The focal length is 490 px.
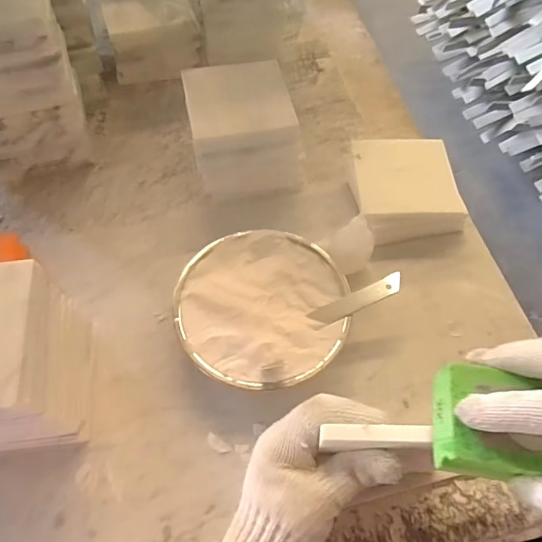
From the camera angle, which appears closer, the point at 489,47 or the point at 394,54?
the point at 489,47

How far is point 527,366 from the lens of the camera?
0.947 ft

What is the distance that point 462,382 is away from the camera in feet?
0.969

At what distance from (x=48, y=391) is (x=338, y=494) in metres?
0.203

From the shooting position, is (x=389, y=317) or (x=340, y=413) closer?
(x=340, y=413)

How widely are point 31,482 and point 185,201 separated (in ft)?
1.000

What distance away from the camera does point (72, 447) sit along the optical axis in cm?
39.3

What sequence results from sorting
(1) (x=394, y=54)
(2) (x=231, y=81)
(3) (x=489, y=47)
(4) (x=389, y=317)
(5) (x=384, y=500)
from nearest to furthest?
1. (5) (x=384, y=500)
2. (4) (x=389, y=317)
3. (2) (x=231, y=81)
4. (3) (x=489, y=47)
5. (1) (x=394, y=54)

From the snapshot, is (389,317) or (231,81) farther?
(231,81)

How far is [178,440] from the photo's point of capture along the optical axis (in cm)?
40.4

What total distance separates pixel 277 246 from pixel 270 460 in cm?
19.7

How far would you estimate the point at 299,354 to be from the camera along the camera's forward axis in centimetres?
39.8

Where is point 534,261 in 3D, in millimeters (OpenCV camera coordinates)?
(797, -30, 1469)

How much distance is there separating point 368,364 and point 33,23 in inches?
16.22

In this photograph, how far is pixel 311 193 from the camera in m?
0.541

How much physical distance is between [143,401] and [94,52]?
42.2 cm

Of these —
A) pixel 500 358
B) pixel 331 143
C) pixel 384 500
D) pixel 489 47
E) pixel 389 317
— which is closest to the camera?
pixel 500 358

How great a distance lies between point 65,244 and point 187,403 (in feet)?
0.710

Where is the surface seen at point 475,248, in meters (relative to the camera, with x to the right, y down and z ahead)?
(0.213, -0.024, 0.507)

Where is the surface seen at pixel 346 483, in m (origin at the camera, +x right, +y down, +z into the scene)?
(0.048, 0.137, 0.315)

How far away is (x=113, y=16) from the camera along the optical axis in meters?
0.552

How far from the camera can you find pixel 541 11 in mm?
1452

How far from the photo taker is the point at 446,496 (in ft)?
1.272
